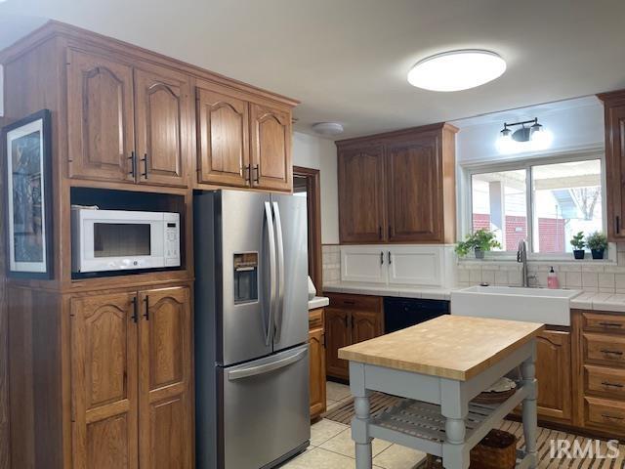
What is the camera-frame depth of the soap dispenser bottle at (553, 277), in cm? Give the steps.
Edges: (552, 266), (552, 288)
True size across the view ≈ 18.2 cm
Apparent size = 288 - 266 = 22 px
Focal length ≈ 460 px
Distance from the camera = focal length · true size / apparent size = 460 · 18.2 / 22 = 380.5 cm
